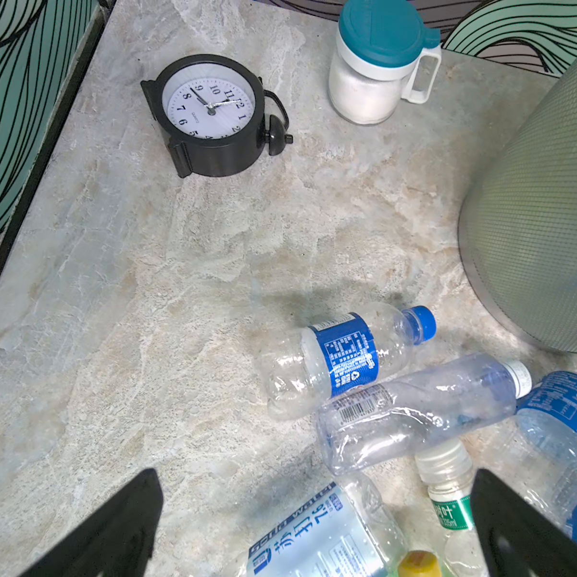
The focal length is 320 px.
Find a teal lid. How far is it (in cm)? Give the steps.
Location: (385, 32)
Opposite edges: (340, 33), (440, 33)
Apparent span = 440 - 340 = 100 px
Actual span ≈ 10.0 cm
Depth = focal length · actual span / apparent span = 320 · 10.0 / 100 = 32.0 cm
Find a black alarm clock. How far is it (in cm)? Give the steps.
Location: (205, 97)
Opposite edges: (163, 135), (267, 90)
Apparent span = √((267 - 163)² + (135 - 90)²) = 113 px
Actual span ≈ 10.9 cm
Depth = focal length · actual span / apparent span = 320 · 10.9 / 113 = 30.9 cm
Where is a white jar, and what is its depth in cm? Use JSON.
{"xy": [372, 73], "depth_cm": 31.0}
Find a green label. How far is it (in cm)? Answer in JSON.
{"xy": [455, 518], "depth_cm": 23.8}
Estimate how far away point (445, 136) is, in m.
0.39
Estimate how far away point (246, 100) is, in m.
0.32
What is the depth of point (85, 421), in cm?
25.6
